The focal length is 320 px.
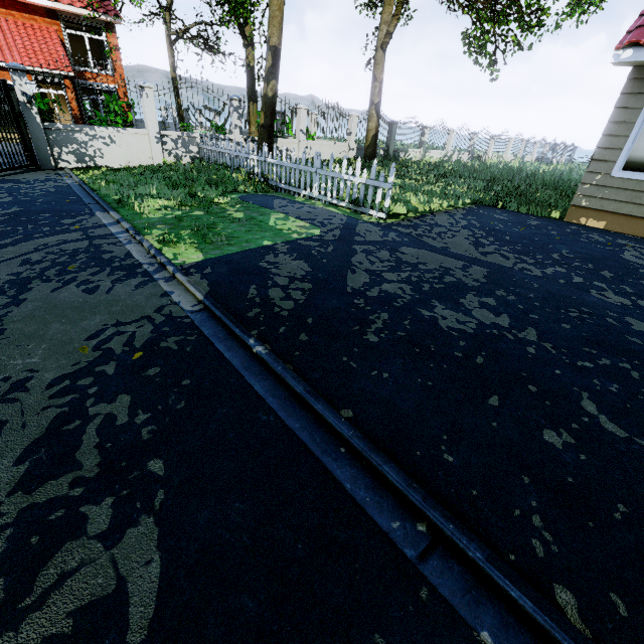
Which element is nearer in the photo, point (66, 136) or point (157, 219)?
point (157, 219)

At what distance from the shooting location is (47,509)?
5.13 feet

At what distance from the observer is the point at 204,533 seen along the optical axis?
153 cm

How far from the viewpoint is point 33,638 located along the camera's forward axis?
3.88 feet

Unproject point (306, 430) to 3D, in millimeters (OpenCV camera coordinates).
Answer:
(-103, 715, 2129)

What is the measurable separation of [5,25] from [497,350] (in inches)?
1058

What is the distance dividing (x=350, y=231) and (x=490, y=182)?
835 cm

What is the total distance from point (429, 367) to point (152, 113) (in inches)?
521

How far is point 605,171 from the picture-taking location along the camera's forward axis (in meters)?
7.32

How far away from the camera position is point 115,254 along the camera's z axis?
4488mm

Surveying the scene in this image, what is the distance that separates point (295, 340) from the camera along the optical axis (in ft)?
9.71

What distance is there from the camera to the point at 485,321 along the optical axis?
11.1ft

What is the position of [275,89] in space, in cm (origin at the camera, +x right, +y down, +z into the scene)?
(-179, -889, 1229)

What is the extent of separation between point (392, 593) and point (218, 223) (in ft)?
19.2

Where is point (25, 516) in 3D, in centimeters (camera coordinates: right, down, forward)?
(-141, 92, 153)

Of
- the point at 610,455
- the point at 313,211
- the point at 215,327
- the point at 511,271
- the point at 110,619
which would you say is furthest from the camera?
the point at 313,211

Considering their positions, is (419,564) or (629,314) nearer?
(419,564)

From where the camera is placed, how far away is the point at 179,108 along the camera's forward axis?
28.4 m

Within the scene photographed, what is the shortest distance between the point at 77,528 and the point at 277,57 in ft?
48.8

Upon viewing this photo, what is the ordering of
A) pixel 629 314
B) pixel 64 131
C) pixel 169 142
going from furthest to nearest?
1. pixel 169 142
2. pixel 64 131
3. pixel 629 314

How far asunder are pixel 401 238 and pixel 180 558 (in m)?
5.45

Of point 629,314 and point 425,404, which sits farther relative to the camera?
point 629,314

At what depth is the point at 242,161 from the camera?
1052 cm
